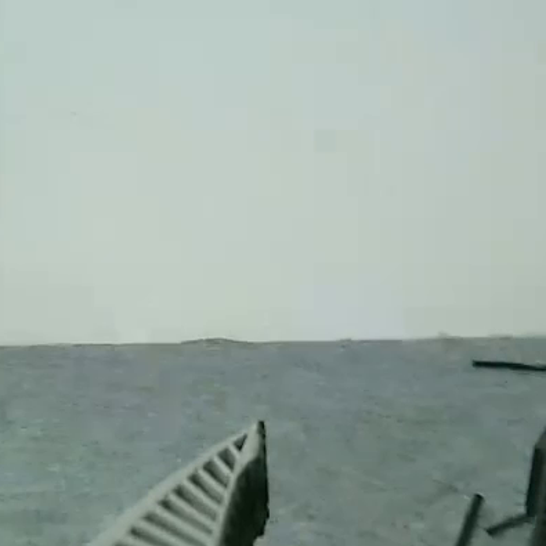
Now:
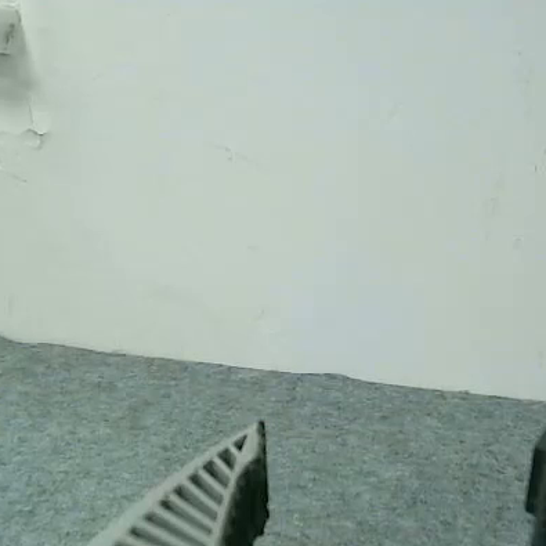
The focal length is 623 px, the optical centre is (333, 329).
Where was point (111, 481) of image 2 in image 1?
out of view
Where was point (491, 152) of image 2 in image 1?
[341, 96]
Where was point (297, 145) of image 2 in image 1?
[140, 103]
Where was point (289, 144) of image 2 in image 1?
[131, 102]
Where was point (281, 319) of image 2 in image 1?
[152, 290]
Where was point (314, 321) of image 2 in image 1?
[187, 287]
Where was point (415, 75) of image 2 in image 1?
[253, 19]
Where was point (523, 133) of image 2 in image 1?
[370, 74]
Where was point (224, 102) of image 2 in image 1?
[51, 61]
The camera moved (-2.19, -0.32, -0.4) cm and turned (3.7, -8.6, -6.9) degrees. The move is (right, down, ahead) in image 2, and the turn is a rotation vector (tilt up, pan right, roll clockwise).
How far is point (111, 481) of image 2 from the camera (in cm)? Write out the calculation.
In image 1: out of view, so can't triangulate
Depth ≈ 38.9 cm
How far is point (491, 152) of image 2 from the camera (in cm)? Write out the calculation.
In image 1: (341, 96)
Lens distortion: small
With the camera's turn undone = (341, 96) rotated by (-3.7, 8.6, 6.9) degrees = (460, 146)
Disparity in x = 460 - 491 = -31 px
Pixels from centre = 460 - 333 = 127 px
Depth = (focal length × move right - pixels from centre × move ahead) / disparity = (623 × (-2.19) - 127 × (-0.4)) / (-31) = (-1364.37 - (-50.8)) / (-31) = -1313.57 / (-31) = 42.4 cm
